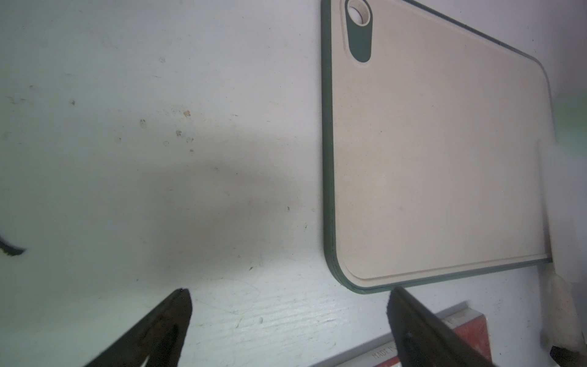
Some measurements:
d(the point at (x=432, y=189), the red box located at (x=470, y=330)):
13.4 centimeters.
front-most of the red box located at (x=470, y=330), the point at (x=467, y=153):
The red box located at (x=470, y=330).
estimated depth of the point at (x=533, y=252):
26.9 centimeters.
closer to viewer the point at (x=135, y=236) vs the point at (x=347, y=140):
The point at (x=135, y=236).
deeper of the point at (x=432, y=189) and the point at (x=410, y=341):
The point at (x=432, y=189).
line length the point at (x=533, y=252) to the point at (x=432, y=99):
24.0 centimeters.
